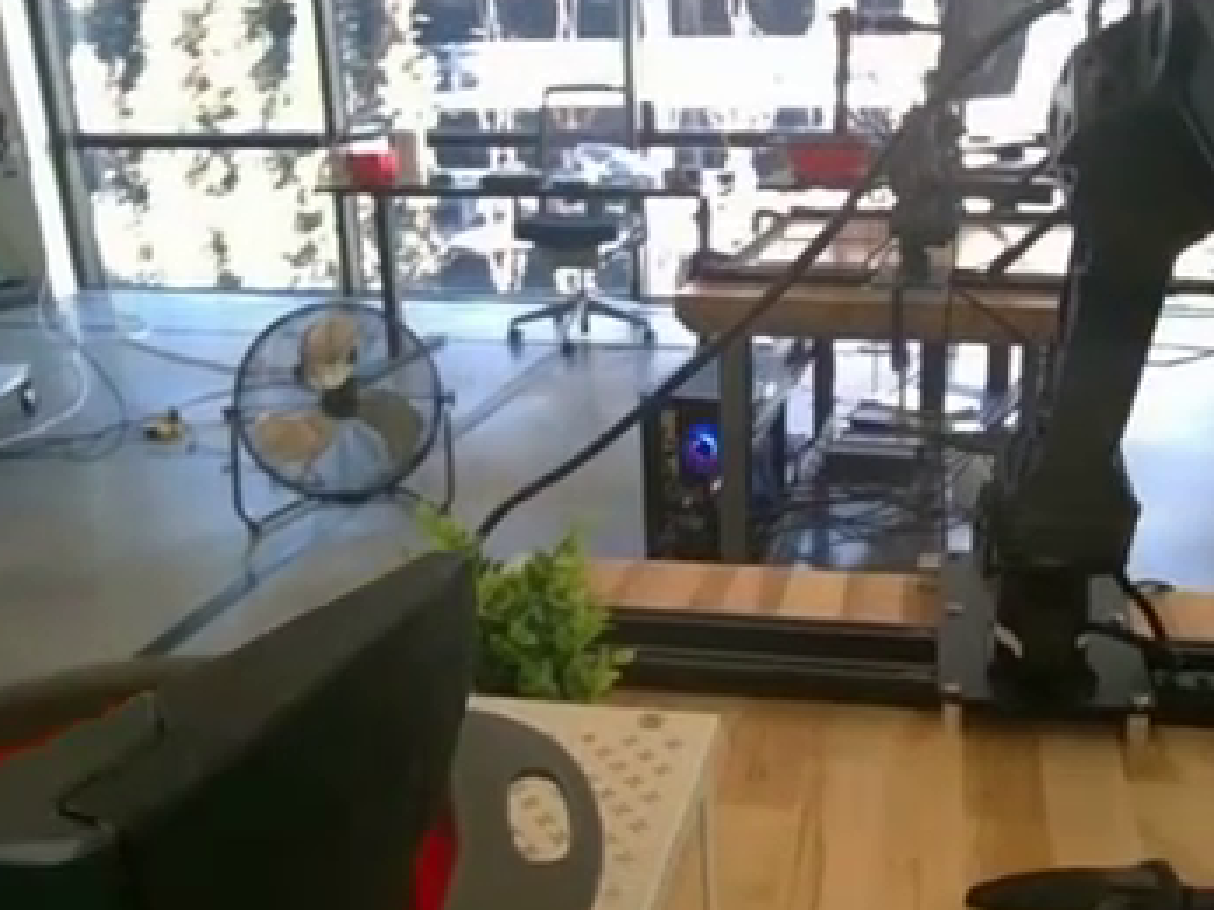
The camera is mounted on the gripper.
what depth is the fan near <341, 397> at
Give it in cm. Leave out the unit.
313.3
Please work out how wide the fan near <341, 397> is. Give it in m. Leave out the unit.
0.557
